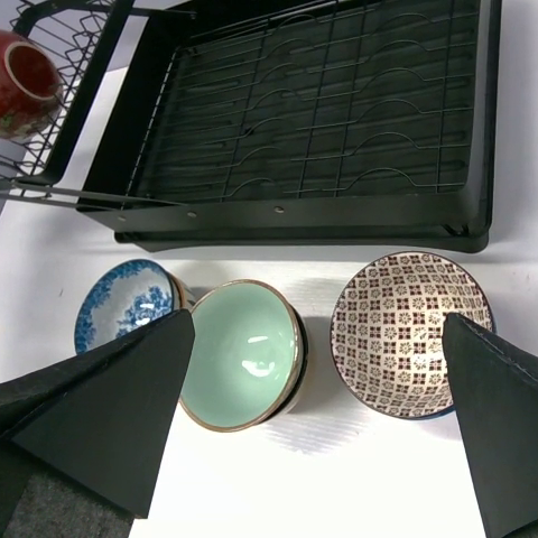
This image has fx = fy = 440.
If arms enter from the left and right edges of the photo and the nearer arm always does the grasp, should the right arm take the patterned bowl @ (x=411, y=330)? yes
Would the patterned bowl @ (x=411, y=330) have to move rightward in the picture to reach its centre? no
